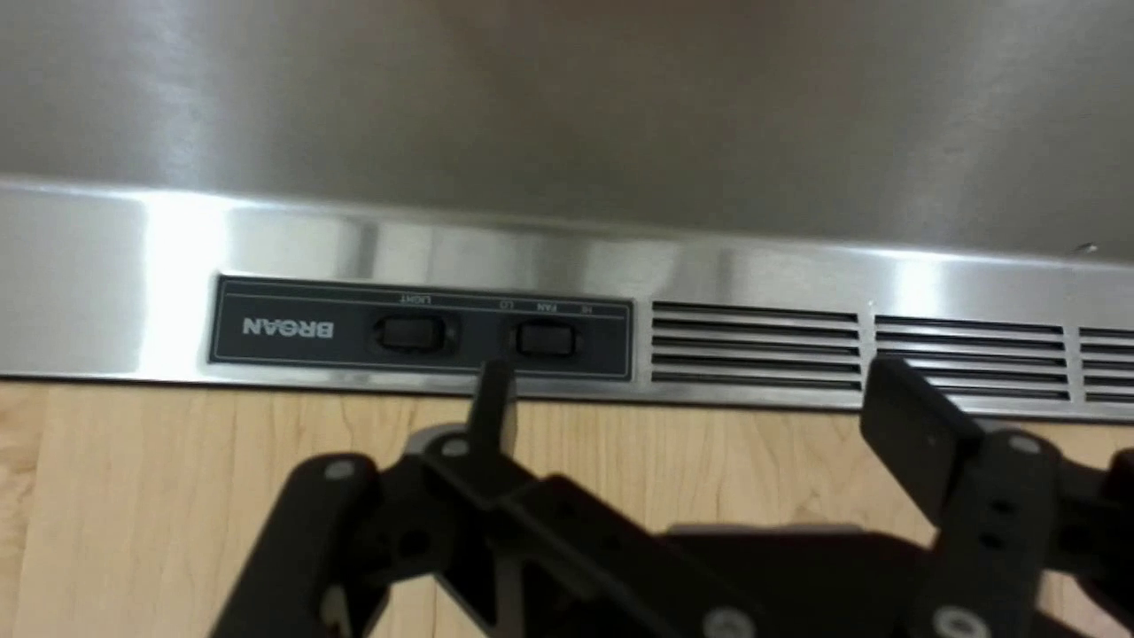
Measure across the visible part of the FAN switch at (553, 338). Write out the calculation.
True span ≈ 2.0 cm
Endpoints: (517, 338), (575, 338)
Span in the image = 575 − 517 = 58 px
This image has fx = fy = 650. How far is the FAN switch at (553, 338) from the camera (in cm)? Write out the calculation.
Distance from the camera = focal length × true span ÷ span in the image = 650 × 2.0 ÷ 58 = 22.4 cm
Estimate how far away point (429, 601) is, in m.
0.215
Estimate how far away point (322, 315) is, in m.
0.224
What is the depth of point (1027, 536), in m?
0.086
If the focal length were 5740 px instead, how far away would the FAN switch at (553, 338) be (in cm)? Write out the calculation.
Distance from the camera = focal length × true span ÷ span in the image = 5740 × 2.0 ÷ 58 = 197.9 cm
